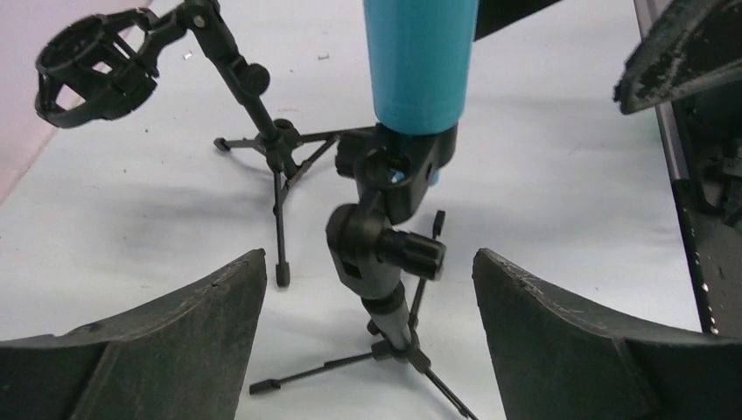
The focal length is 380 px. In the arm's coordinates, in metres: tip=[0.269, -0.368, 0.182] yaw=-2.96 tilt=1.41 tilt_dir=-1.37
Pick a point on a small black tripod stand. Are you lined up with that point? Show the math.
Small black tripod stand: pixel (385, 254)
Going straight down, the gripper lands at: (369, 258)
Offset right in the image ~ 0.011 m
Offset up in the image ~ -0.015 m
Image right, in the arm's axes = (cos(yaw), sin(yaw)) = (cos(-2.96), sin(-2.96)) = (-0.984, -0.181)
Image up, in the arm's axes = (-sin(yaw), cos(yaw)) = (0.181, -0.984)
Move = offset right * image right + offset up * image up = 0.011 * (-0.984, -0.181) + (-0.015) * (0.181, -0.984) = (-0.014, 0.013) m
Goal = tip + move = (0.269, -0.368) + (-0.014, 0.013) = (0.255, -0.355) m
Length of the move = sqrt((-0.014)**2 + 0.013**2) = 0.019 m
Lined up (within 0.02 m)? 0.019 < 0.02, so yes
